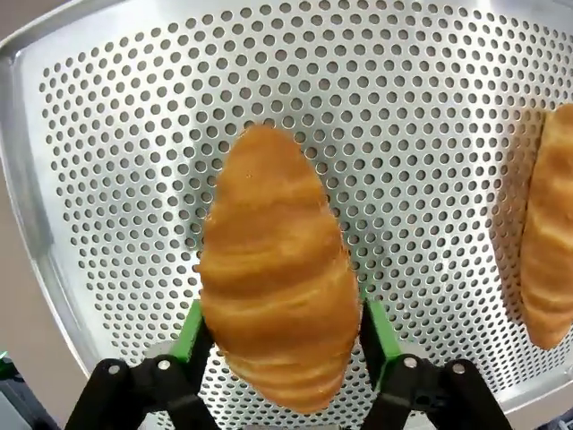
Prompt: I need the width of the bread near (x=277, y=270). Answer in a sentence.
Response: A grasp on the bread near (x=277, y=270) requires a jaw opening of about 2.4 inches.

